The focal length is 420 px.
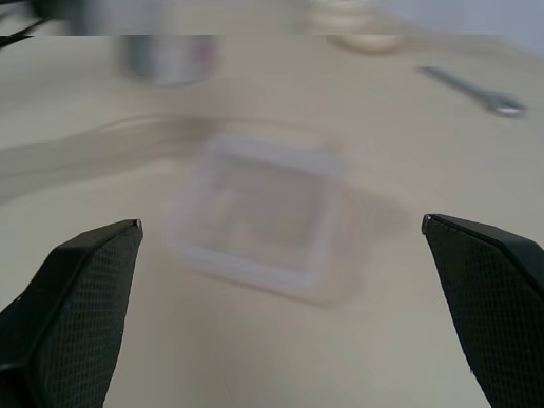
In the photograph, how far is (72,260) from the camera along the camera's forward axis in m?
0.070

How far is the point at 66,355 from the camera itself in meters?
0.062

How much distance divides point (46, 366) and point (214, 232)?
0.258m

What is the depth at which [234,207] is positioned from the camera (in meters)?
0.339

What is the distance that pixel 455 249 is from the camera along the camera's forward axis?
0.091 meters

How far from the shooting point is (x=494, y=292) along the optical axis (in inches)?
3.01

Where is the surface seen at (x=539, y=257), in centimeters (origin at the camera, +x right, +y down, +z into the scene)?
(4.5, 0.9, 7.3)

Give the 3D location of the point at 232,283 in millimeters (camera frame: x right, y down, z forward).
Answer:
(-27, 52, 279)

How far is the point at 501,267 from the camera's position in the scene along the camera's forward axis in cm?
7.5

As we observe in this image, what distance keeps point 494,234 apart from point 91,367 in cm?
7.7

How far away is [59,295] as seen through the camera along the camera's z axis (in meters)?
0.063

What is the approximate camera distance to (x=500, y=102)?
0.521m

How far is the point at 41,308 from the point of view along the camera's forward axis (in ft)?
0.199

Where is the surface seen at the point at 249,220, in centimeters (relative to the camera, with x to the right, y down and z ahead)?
(-1.8, 1.3, 32.8)

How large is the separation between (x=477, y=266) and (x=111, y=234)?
7.3 cm

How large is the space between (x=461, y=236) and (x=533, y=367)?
0.028 m

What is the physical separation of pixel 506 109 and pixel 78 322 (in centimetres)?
56.7
